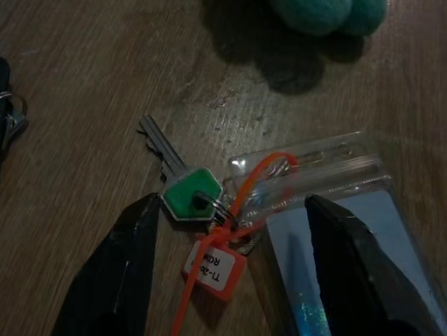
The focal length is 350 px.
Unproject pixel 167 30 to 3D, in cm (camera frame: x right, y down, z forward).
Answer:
(-2.7, -6.7, 16.9)

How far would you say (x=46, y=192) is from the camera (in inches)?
5.21

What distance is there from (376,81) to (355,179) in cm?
5.4

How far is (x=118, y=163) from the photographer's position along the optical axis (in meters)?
0.140

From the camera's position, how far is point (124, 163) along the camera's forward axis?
140 millimetres

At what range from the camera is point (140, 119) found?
0.481 feet

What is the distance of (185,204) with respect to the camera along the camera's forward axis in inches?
5.15

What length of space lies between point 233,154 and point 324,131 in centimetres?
4.2

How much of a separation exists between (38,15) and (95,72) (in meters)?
0.046

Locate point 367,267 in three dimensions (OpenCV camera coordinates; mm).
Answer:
(30, 21, 75)

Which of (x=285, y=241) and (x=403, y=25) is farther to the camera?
(x=403, y=25)

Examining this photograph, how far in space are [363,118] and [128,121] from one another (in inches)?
4.08

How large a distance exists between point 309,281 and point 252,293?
0.067 ft

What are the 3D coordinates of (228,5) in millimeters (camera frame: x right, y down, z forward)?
(3, -83, 178)

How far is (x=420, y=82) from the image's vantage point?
172mm

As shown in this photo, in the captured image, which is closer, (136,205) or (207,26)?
(136,205)

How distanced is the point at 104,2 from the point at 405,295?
0.579 ft

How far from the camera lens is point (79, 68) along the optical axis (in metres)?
0.156

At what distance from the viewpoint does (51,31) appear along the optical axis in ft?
0.533

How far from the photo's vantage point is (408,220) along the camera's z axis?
5.62 inches

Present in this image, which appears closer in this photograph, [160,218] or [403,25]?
[160,218]
